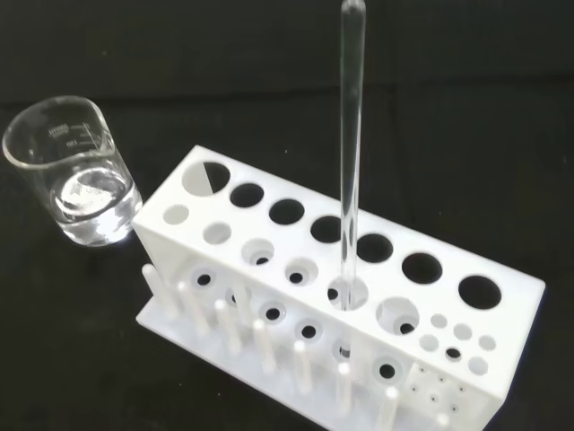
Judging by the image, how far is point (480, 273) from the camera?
294 mm

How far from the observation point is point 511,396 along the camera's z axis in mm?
342

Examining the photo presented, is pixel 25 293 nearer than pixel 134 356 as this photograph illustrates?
No

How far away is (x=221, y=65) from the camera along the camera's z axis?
548 mm

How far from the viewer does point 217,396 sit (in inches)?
13.93

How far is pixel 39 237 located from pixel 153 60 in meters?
0.221

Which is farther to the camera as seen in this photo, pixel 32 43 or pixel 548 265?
pixel 32 43

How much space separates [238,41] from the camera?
22.38 inches

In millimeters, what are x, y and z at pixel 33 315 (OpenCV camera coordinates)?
(-184, 71, 397)

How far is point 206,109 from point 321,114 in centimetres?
10.8

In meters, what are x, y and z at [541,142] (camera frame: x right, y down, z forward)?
(0.209, -0.062, 0.460)

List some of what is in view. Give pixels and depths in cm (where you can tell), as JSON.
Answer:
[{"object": "rack", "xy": [341, 304], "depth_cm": 29.3}, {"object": "rod", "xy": [352, 152], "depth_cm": 22.1}, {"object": "beaker", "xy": [76, 171]}]

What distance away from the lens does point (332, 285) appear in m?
0.300

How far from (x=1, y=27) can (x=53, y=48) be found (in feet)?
0.270

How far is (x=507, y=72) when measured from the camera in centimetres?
51.3

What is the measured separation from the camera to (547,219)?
1.363ft

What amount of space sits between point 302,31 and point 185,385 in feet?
1.237

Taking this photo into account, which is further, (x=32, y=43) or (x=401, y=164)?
(x=32, y=43)
